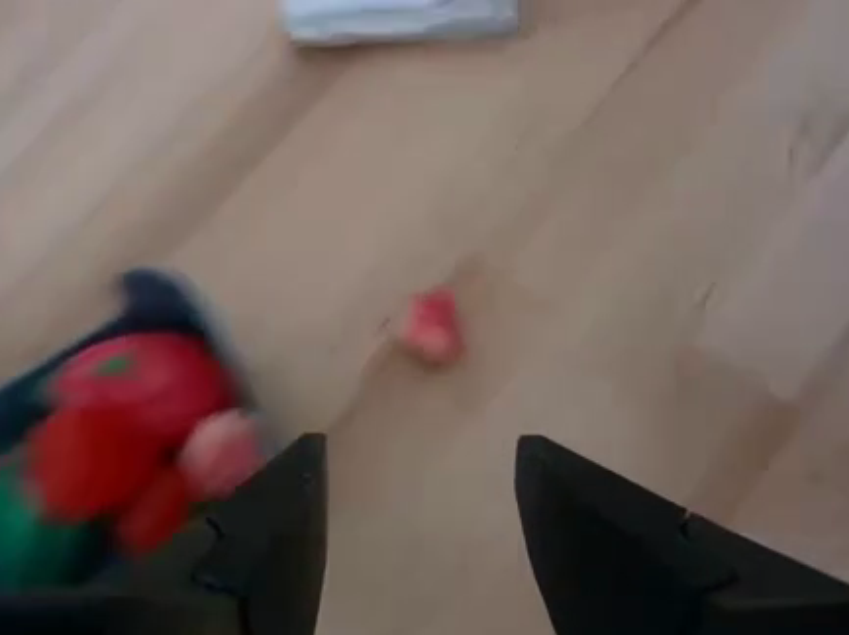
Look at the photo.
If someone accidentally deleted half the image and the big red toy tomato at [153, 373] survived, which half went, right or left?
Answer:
right
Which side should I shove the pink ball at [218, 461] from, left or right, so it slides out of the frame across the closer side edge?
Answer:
right
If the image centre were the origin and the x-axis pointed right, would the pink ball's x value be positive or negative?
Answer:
negative
